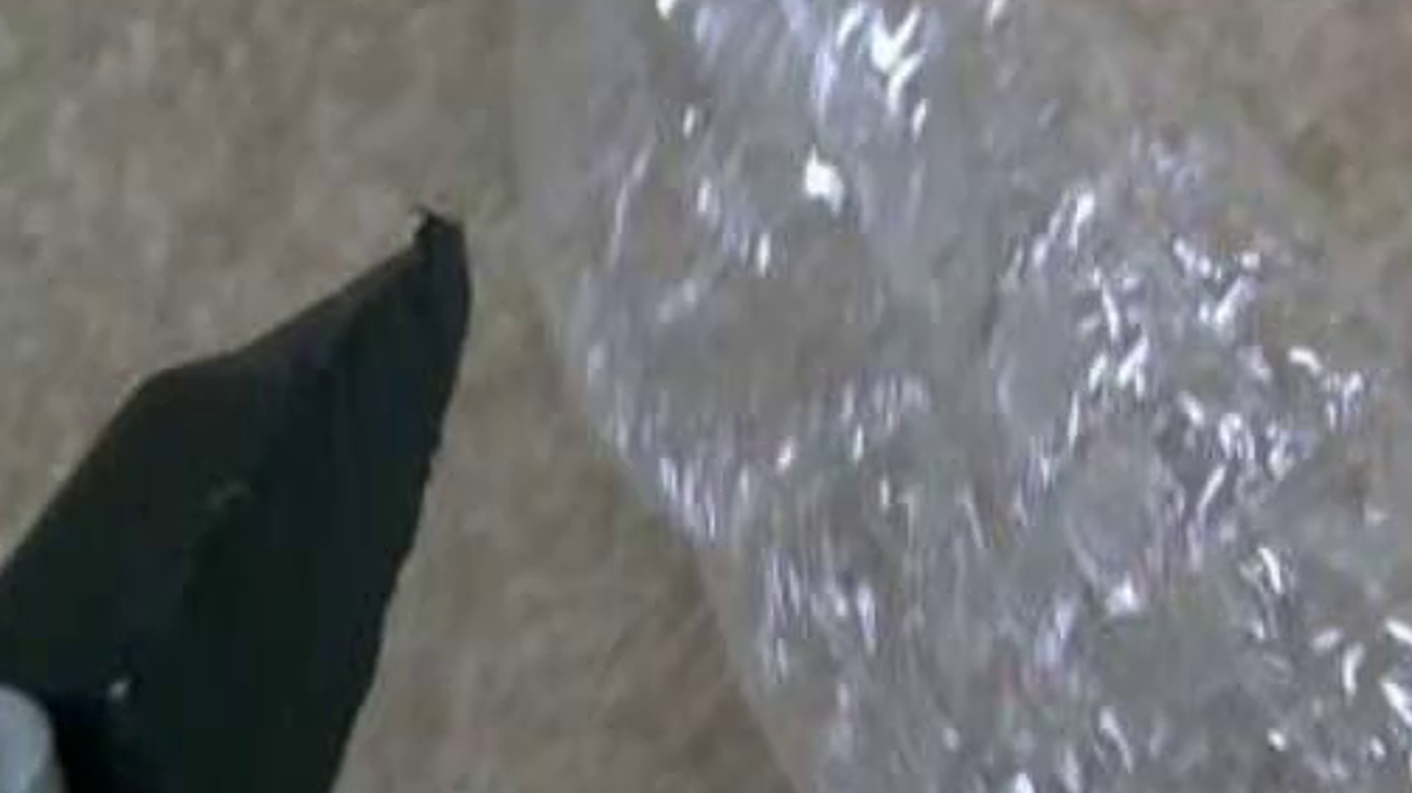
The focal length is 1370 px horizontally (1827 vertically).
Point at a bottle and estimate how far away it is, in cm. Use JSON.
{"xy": [1171, 670], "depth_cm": 15.9}
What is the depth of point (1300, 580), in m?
0.162
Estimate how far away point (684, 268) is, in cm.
18.0
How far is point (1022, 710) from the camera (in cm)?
16.0
